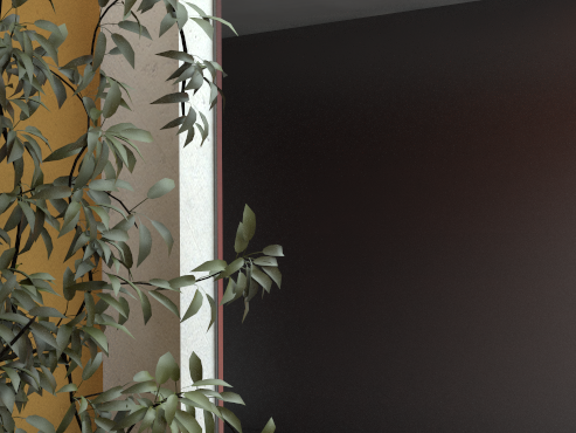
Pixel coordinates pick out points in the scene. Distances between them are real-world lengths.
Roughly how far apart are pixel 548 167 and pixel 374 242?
110cm

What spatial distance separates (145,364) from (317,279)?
3644mm

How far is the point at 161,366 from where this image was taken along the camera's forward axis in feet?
6.86

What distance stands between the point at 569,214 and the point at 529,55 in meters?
0.84

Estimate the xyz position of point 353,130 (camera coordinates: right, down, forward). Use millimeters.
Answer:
(372, -484, 5878)

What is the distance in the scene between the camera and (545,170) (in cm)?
518

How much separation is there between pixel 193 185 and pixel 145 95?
0.24 m

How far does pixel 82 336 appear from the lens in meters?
2.08

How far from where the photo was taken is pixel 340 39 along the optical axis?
5939 millimetres

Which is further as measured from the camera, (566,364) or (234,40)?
(234,40)

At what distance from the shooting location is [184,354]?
2345mm

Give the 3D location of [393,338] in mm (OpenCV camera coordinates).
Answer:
(583, 677, 5696)

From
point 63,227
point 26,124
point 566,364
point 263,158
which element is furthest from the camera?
point 263,158

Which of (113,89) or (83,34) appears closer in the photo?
(113,89)

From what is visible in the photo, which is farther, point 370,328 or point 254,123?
point 254,123

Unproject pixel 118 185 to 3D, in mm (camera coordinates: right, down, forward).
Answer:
(-343, -62, 2126)

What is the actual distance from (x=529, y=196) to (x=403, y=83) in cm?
97

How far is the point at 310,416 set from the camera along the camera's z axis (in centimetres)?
602

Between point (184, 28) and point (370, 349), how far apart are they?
3675 mm

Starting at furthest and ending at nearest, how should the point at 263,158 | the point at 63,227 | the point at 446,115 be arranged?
the point at 263,158
the point at 446,115
the point at 63,227

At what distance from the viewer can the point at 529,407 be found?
5202 millimetres

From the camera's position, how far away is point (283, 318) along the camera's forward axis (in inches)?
242

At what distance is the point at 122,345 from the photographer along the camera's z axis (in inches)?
96.3
